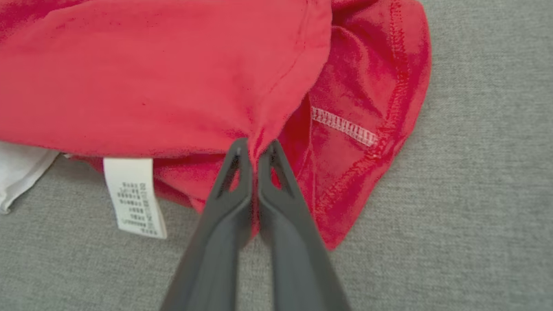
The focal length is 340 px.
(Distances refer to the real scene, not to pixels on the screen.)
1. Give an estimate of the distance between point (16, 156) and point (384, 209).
0.232 m
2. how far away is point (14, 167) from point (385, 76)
0.237 m
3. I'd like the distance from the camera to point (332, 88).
0.169 m
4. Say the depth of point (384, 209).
0.152 m
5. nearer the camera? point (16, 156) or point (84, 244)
point (84, 244)
